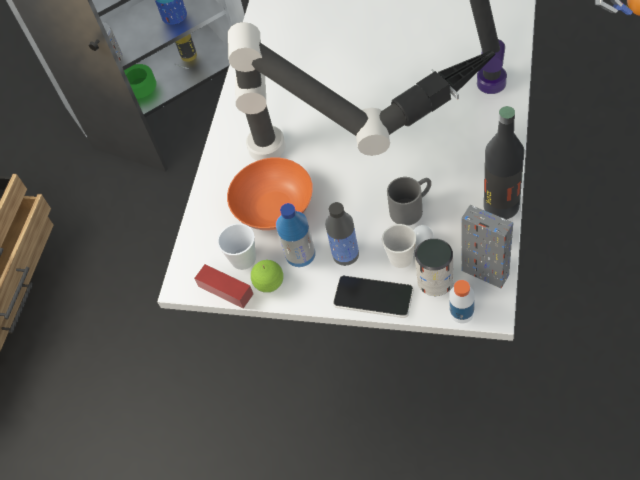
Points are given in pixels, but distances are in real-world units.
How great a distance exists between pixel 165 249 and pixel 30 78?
969 mm

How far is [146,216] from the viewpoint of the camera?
2791 mm

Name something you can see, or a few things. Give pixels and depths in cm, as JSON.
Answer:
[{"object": "box", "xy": [486, 245], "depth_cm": 170.0}]

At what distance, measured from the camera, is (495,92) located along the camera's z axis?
2.072 m

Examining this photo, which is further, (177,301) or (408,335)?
(408,335)

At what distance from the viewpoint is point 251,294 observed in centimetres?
186.2

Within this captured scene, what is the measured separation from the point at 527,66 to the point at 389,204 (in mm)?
534

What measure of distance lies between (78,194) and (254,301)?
123.3 centimetres

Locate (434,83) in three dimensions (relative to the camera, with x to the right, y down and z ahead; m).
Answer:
(0.237, -0.323, 1.843)

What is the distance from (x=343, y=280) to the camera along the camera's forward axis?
6.072ft

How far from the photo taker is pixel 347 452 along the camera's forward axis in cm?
228.6

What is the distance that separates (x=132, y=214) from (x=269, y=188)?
0.924m

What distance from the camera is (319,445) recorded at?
2306 millimetres

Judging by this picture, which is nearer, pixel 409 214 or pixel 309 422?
pixel 409 214

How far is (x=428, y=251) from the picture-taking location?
174.2cm

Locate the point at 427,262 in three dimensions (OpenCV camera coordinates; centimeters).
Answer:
(20.8, 4.4, 172.9)

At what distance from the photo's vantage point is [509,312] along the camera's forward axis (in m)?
1.768

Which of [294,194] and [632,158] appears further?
[632,158]
